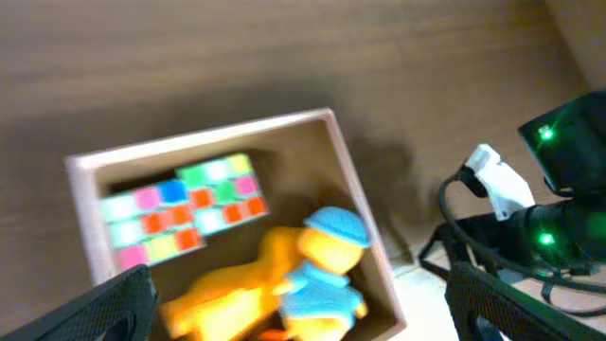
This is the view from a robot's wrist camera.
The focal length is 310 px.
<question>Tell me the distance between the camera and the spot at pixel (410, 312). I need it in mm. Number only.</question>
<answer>354</answer>
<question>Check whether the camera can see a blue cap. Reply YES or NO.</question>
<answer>YES</answer>
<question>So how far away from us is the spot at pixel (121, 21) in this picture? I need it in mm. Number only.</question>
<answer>319</answer>
